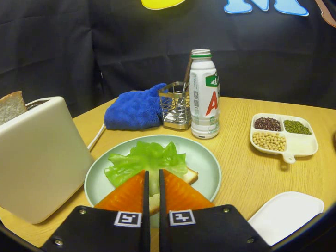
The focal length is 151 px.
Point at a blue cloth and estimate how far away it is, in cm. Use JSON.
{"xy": [134, 109], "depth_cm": 37.0}
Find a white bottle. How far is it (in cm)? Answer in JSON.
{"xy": [205, 95], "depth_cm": 24.8}
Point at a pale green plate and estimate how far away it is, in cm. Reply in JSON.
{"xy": [208, 166], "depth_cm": 19.5}
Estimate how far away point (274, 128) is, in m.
0.232
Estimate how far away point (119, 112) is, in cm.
37.5
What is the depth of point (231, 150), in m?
0.233
